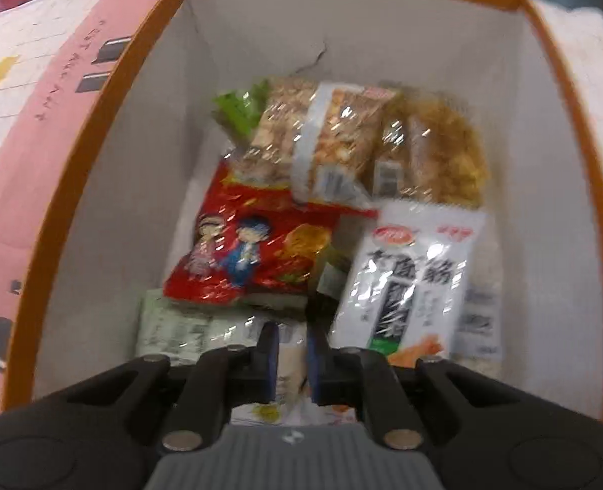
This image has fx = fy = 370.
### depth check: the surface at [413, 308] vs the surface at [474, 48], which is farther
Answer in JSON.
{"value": "surface at [474, 48]"}

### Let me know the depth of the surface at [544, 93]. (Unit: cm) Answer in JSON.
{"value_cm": 15.4}

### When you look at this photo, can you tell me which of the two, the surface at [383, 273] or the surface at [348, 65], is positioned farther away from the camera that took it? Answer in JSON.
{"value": "surface at [348, 65]"}

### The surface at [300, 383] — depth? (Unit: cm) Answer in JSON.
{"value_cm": 15.6}

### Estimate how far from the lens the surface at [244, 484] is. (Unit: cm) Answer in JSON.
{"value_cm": 4.7}

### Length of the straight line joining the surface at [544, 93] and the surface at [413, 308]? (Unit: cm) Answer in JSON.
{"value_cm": 13.3}

